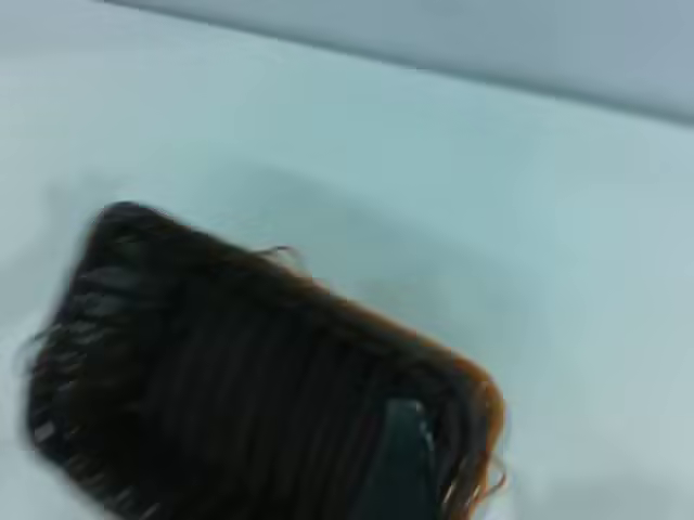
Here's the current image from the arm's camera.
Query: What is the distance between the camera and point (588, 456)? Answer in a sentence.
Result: The camera depth at point (588, 456) is 487 mm.
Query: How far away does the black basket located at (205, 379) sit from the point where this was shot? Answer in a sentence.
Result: Relative to the camera, the black basket located at (205, 379) sits at a depth of 541 mm.
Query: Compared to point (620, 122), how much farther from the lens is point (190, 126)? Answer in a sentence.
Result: Seen from the camera, point (190, 126) lies further off than point (620, 122) by about 119 mm.
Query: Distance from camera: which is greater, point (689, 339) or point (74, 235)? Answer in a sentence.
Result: In this photo, of point (689, 339) and point (74, 235), the more distant one is point (74, 235).
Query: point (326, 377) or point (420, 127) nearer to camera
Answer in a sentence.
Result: Of point (326, 377) and point (420, 127), nearest the camera position is point (326, 377).
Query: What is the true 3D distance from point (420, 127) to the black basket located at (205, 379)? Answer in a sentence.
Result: The segment joining point (420, 127) and the black basket located at (205, 379) has a length of 292 mm.
